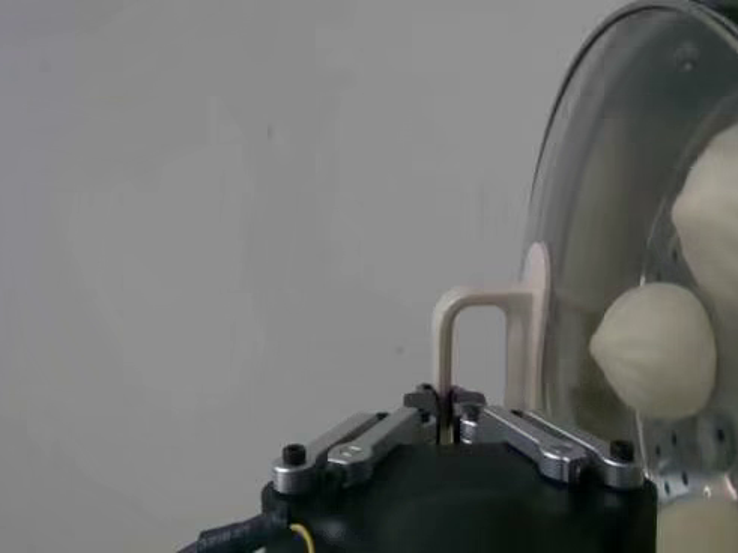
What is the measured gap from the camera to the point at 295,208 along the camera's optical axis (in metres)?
0.520

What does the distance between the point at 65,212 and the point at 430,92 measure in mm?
397

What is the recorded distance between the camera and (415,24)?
478 mm

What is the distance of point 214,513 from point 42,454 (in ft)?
0.660

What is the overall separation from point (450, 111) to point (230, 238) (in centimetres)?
26.0

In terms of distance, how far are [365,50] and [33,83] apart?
33.4 centimetres

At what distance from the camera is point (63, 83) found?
1.712ft

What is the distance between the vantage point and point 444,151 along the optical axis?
1.631ft

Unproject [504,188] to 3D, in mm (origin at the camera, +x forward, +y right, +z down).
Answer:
(496, 139, -90)

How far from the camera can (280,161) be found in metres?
0.513

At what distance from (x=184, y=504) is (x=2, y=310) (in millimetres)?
288

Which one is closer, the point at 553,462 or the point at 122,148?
the point at 553,462

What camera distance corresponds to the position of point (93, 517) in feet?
1.945

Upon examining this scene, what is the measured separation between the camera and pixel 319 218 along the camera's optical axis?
0.519m

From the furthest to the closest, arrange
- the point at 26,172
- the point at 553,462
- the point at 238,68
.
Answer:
1. the point at 26,172
2. the point at 238,68
3. the point at 553,462

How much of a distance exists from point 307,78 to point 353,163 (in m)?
0.093

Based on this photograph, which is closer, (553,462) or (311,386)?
(553,462)

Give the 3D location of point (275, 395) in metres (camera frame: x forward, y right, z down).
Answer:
(0.554, -0.101, 0.131)

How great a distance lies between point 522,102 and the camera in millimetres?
479

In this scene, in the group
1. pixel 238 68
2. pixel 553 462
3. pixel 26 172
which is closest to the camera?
pixel 553 462

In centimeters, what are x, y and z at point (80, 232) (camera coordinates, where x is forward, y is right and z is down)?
(54.4, -29.9, -4.6)

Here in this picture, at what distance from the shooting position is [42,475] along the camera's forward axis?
590mm

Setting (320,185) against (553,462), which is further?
(320,185)
